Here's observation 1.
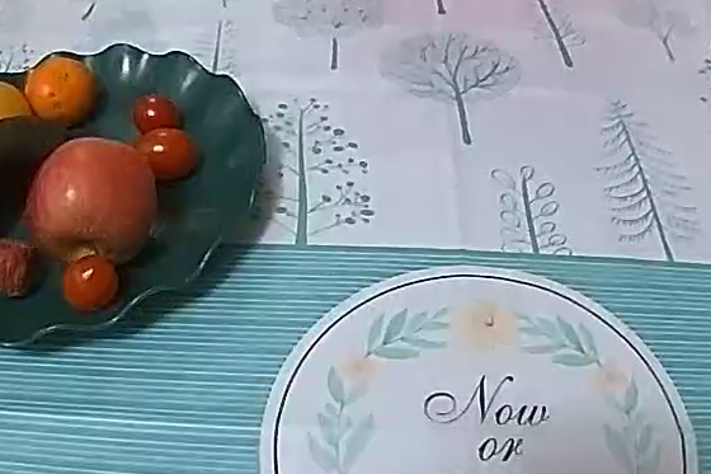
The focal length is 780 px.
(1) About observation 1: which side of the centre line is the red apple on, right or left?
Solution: Left.
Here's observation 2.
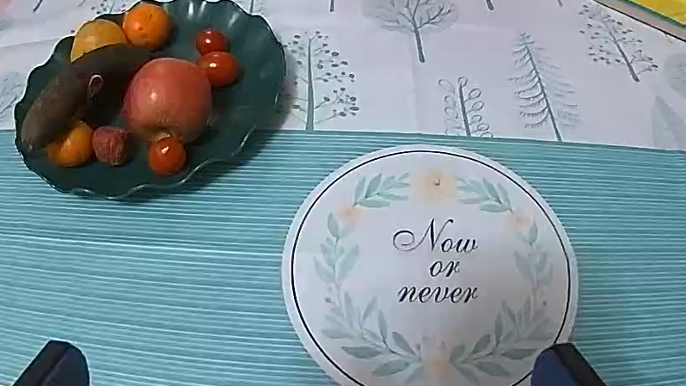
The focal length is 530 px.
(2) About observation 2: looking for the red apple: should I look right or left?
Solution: Left.
